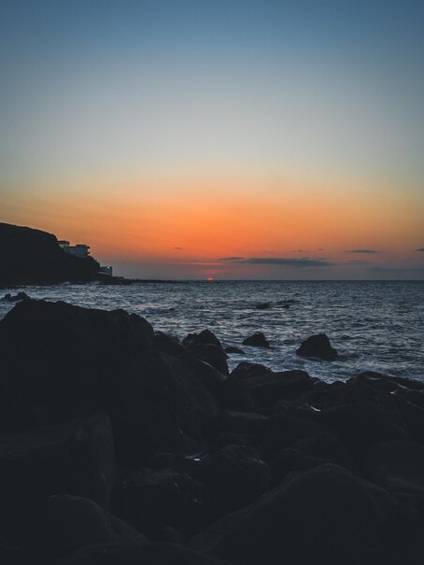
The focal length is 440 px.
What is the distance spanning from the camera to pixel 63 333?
7.01 metres

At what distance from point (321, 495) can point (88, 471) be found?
7.62 feet

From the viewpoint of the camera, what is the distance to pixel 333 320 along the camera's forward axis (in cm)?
3609

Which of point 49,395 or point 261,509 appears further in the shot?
point 49,395

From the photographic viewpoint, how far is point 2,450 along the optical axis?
4932 mm

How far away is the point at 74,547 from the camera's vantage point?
3.57 meters

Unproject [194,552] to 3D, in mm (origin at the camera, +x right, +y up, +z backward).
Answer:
(-113, -1773, -2901)

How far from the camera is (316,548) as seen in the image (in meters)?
3.66

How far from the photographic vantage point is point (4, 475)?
4.43 meters

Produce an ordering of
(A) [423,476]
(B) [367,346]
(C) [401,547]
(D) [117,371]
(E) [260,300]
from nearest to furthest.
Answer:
(C) [401,547], (A) [423,476], (D) [117,371], (B) [367,346], (E) [260,300]

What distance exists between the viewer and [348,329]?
98.9ft

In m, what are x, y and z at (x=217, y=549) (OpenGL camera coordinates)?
(0.04, -2.27, -3.76)

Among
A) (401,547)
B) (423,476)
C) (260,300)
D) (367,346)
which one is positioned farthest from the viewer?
(260,300)

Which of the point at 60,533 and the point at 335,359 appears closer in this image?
the point at 60,533

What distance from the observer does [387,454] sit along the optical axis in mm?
6109

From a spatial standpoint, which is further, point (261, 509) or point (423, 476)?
point (423, 476)

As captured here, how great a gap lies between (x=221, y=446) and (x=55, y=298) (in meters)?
54.2

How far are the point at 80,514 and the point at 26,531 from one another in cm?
77

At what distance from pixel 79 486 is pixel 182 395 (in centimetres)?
306

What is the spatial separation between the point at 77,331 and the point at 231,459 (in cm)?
328

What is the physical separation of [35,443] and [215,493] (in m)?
2.18

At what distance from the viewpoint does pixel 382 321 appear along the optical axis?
1367 inches

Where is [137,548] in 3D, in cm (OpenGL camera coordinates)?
(-48, -171, -283)
